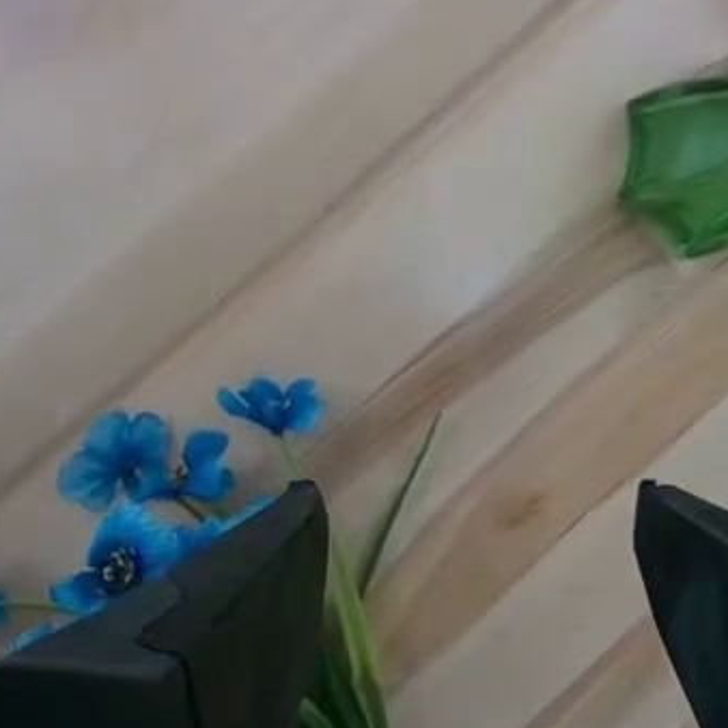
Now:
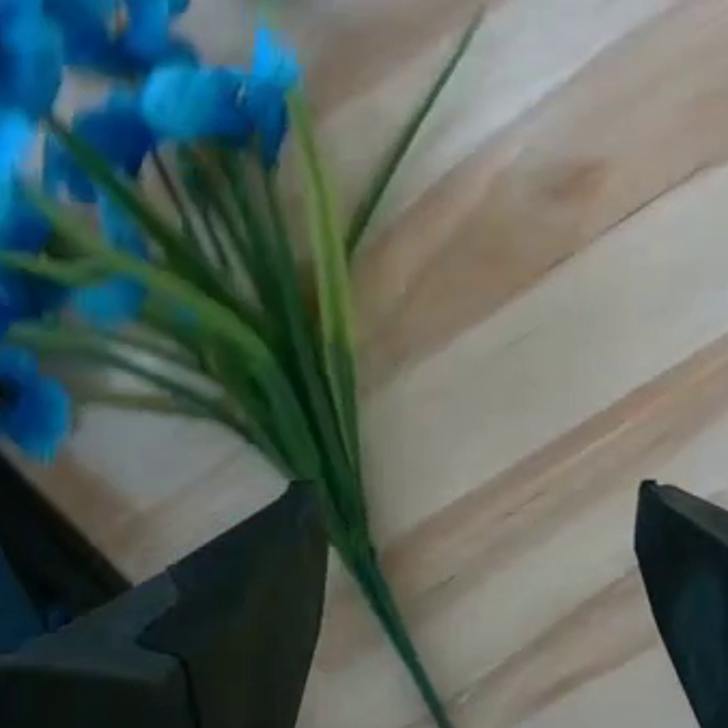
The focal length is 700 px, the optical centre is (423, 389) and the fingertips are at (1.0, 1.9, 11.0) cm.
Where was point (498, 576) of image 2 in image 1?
out of view
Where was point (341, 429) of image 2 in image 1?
out of view
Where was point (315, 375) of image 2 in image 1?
[350, 707]
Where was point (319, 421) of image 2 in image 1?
out of view
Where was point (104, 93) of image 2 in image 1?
[180, 520]
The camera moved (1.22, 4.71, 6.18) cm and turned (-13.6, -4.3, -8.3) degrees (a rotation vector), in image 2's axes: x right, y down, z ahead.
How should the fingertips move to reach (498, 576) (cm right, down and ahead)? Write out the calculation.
Same point in image 1: out of view, so can't triangulate
Estimated depth: about 23.6 cm
Right of the camera = (x - centre x) * depth / focal length = (498 - 423) * 23.6 / 700 = 2.5 cm
Down from the camera = (y - centre y) * depth / focal length = (576 - 389) * 23.6 / 700 = 6.3 cm
Offset = (right, down, depth) - fingertips = (2.5, 6.3, 23.6) - (1.0, 1.9, 11.0) = (1.5, 4.4, 12.6) cm
Between the fingers? no
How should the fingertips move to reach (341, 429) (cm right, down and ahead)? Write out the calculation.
Same point in image 1: out of view, so can't triangulate
Estimated depth: about 19.9 cm
Right of the camera = (x - centre x) * depth / focal length = (341 - 423) * 19.9 / 700 = -2.3 cm
Down from the camera = (y - centre y) * depth / focal length = (429 - 389) * 19.9 / 700 = 1.1 cm
Offset = (right, down, depth) - fingertips = (-2.3, 1.1, 19.9) - (1.0, 1.9, 11.0) = (-3.3, -0.8, 8.9) cm
Between the fingers? no
